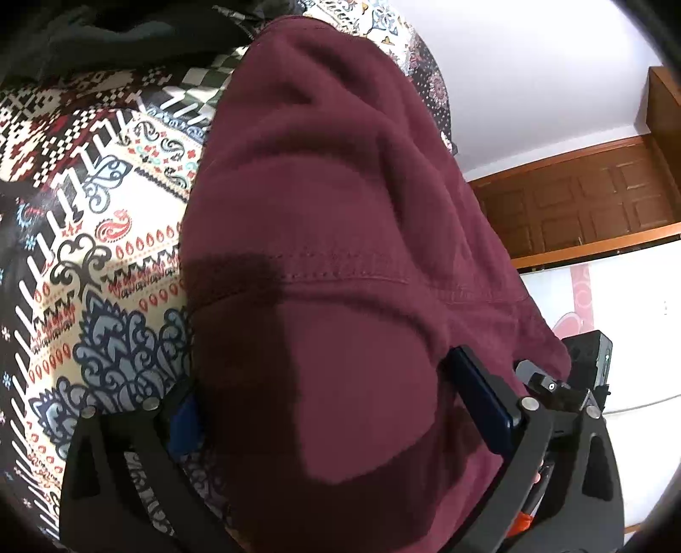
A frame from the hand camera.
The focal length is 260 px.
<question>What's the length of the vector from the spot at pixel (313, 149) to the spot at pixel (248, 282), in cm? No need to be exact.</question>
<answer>approx 5 cm</answer>
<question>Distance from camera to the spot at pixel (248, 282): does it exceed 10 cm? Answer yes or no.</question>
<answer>No.</answer>
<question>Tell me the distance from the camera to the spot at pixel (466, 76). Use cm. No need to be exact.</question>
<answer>Looks like 101 cm.</answer>
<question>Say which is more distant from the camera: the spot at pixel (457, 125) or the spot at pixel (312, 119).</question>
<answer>Looks like the spot at pixel (457, 125).</answer>
